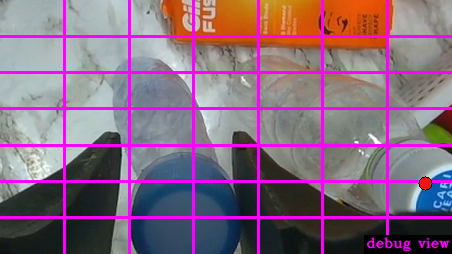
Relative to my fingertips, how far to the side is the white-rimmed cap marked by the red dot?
Right: 8.5 cm.
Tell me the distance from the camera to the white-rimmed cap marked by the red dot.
14.4 cm.
